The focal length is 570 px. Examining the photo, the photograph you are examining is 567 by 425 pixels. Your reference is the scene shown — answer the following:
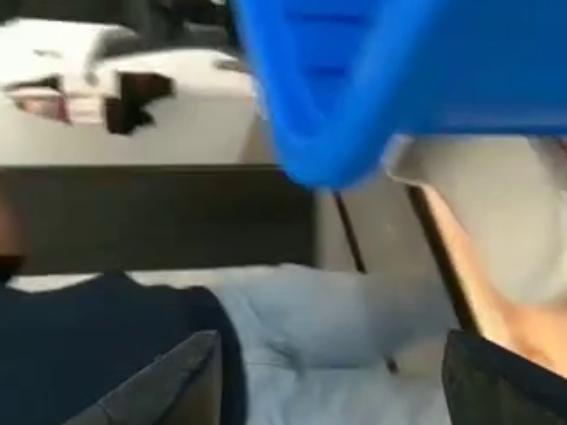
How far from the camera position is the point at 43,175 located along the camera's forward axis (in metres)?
2.13

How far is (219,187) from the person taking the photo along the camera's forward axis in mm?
2481

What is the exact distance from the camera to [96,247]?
87.79 inches

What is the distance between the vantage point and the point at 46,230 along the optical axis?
84.17 inches

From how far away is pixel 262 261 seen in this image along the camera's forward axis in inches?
102.64

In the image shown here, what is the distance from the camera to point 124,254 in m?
2.29

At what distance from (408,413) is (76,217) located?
1636mm

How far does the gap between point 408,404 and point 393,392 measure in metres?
0.03

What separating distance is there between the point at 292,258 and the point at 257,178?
0.41 meters

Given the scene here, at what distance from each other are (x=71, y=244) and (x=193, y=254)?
1.638 feet

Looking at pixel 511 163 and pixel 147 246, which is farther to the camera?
pixel 147 246

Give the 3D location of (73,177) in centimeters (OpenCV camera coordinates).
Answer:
(-79.4, -13.0, 218.0)

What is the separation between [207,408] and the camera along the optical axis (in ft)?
0.29

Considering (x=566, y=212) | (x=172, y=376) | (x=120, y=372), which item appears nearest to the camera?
(x=172, y=376)

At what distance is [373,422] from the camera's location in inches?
35.52

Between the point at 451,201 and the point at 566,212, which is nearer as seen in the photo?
the point at 566,212

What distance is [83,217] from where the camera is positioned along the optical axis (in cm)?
220.4

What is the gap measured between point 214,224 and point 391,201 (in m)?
0.77

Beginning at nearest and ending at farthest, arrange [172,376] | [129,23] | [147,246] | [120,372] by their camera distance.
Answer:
[172,376] → [120,372] → [129,23] → [147,246]

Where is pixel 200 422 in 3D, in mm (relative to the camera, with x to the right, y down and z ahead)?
(-12, 32, 84)

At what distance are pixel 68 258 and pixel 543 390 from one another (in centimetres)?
227.5

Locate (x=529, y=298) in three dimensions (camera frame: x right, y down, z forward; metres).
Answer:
(0.151, 0.054, 0.349)

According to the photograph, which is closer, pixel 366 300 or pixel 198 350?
pixel 198 350
